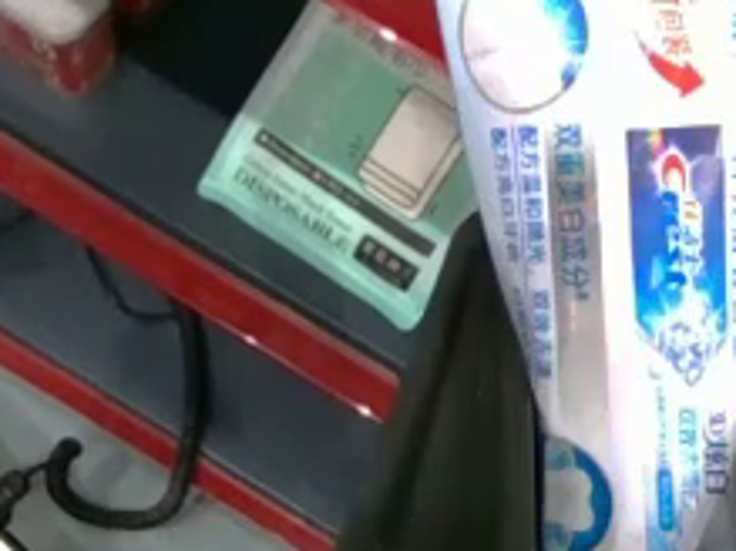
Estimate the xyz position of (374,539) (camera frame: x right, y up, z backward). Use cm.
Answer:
(0.0, -1.9, -7.9)

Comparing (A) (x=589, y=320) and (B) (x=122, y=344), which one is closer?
(A) (x=589, y=320)

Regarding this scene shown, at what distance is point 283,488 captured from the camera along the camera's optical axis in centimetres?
112.7

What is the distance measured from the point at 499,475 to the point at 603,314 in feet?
0.05

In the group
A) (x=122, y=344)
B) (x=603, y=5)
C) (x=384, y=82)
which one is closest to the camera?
(x=603, y=5)

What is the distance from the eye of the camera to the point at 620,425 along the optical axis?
0.09 meters

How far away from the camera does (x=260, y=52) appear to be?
838 millimetres

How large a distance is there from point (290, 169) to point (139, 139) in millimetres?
123

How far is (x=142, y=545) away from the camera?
119.8cm

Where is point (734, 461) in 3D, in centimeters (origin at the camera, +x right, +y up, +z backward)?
(3.1, -1.6, -9.2)

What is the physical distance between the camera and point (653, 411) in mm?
89

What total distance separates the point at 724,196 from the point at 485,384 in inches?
0.98

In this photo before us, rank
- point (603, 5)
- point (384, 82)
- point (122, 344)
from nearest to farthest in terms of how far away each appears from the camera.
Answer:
point (603, 5) → point (384, 82) → point (122, 344)

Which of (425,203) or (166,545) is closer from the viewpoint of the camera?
(425,203)

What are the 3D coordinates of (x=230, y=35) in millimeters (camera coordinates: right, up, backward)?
(-103, 179, -842)

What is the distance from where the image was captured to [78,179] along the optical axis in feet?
2.62

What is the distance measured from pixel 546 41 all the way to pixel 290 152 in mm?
682

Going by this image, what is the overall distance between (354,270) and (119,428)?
1.604ft

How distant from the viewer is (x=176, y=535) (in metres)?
1.20

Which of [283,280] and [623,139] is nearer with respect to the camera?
[623,139]

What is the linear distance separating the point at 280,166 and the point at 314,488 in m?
0.47

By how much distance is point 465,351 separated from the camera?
0.305 ft

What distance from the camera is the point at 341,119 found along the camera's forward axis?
0.74m
